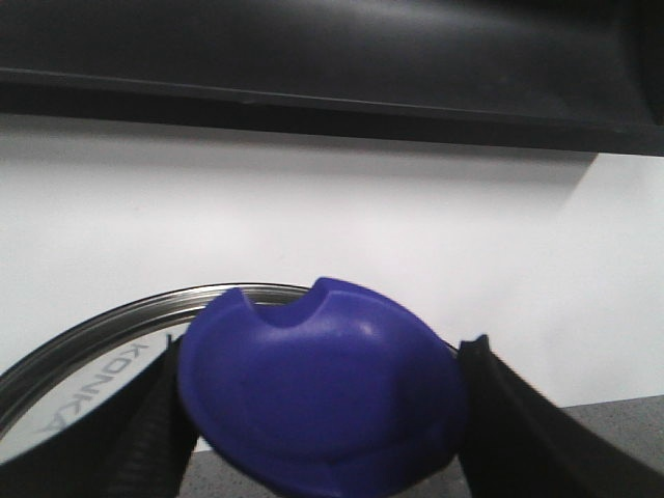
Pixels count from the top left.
Range to the spot at (x=514, y=171), in inches? Answer in JSON. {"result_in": 16.2}
Range to the spot at (x=107, y=409), in inches? Answer in JSON. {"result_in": 2.8}
Range to the spot at (x=337, y=55), in inches? Answer in JSON. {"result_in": 11.3}
Range to the spot at (x=254, y=472), in inches? Answer in JSON. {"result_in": 3.6}
Range to the spot at (x=554, y=33), in inches? Answer in JSON. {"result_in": 13.3}
Range to the spot at (x=542, y=212), in inches? Answer in JSON. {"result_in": 17.2}
the depth at the spot at (x=237, y=22), in inches? Answer in JSON. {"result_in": 10.7}
I'd like to know the distance between the spot at (x=554, y=33) and the spot at (x=107, y=409). [inches] Answer in JSON. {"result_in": 14.0}
